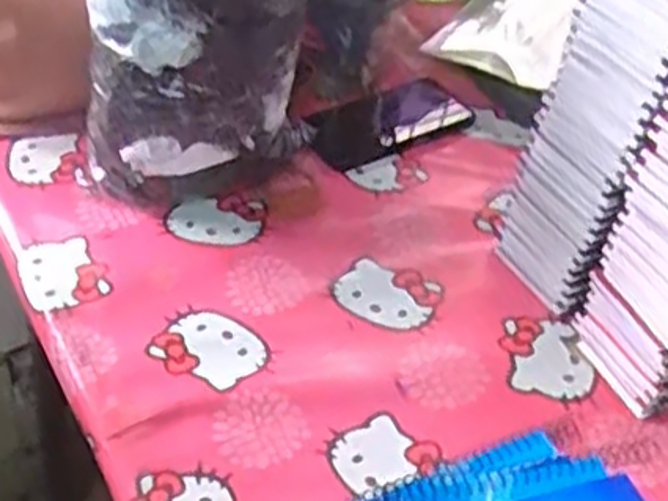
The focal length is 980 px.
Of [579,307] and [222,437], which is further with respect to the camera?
[579,307]

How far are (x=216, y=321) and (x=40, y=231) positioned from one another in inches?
7.41

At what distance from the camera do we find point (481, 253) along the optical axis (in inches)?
33.43

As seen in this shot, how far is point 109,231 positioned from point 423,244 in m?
0.264

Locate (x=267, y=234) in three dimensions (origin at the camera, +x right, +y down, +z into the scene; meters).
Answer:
(-0.056, -0.013, 0.826)

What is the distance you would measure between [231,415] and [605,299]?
0.289 meters

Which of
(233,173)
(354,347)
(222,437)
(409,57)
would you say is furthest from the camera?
(409,57)

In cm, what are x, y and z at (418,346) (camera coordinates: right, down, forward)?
(6.3, 7.3, 76.3)

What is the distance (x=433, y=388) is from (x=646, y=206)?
0.630ft

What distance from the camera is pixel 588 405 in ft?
2.430

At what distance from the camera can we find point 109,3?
0.738 meters

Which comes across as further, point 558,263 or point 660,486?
point 558,263

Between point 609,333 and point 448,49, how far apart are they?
0.387 m

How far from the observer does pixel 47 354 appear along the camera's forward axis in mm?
716

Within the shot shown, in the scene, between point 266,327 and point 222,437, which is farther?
point 266,327

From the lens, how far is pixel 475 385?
29.08 inches

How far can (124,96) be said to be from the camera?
30.70 inches

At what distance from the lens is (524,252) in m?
0.836

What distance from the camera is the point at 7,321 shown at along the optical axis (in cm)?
116.9

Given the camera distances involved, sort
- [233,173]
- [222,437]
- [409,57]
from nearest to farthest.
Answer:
[222,437]
[233,173]
[409,57]

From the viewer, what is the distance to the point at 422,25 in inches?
43.45

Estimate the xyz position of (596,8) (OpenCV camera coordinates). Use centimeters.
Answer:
(17.4, -16.3, 69.5)

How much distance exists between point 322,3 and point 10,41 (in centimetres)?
29.2
